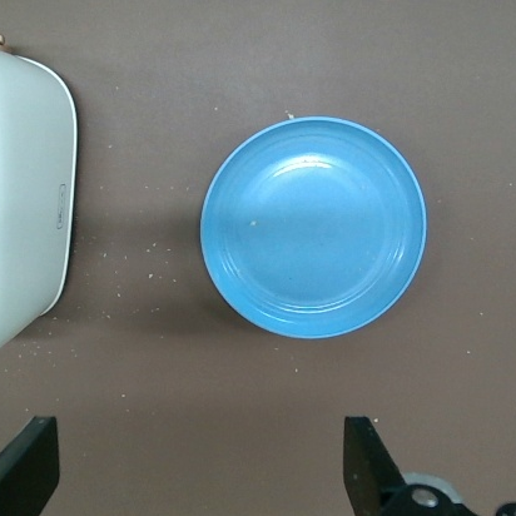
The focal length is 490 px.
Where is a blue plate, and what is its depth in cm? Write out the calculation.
Pixel: (313, 213)
Edges: (233, 307), (393, 148)
Size in pixels = √((393 − 233)² + (307 − 148)²) = 226 px
True size ≈ 19.7 cm
Distance from the camera = focal length × true size / size in pixels = 490 × 19.7 / 226 = 42.7 cm
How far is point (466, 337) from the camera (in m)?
0.476
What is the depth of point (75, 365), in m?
0.477
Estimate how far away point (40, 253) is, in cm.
37.2
